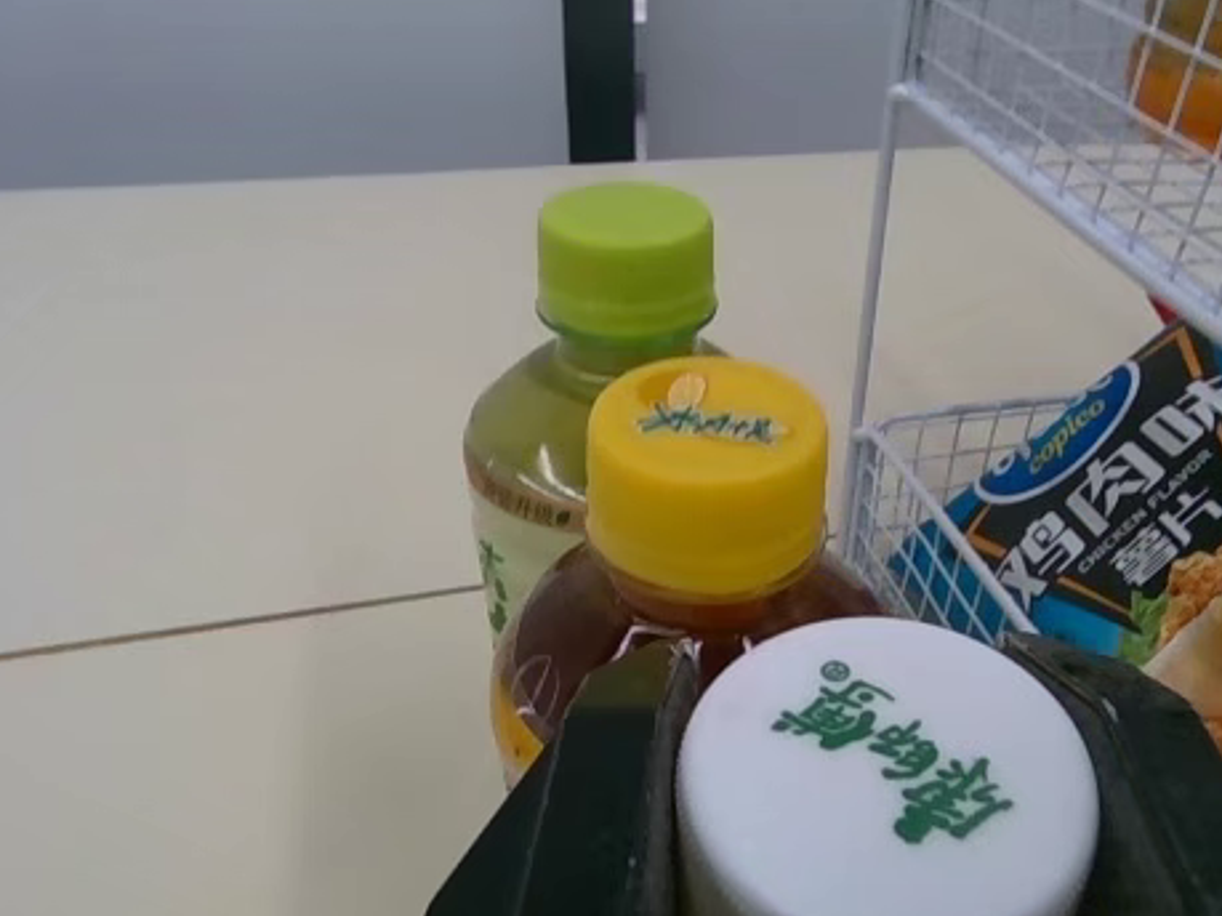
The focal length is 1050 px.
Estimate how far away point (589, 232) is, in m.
0.153
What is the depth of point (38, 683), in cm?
29.2
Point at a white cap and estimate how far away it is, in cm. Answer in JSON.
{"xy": [890, 797], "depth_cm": 7.5}
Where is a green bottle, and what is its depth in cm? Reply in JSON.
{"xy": [624, 248], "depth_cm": 15.1}
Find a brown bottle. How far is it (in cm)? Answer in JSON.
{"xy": [706, 448], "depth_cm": 11.3}
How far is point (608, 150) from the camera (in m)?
0.776
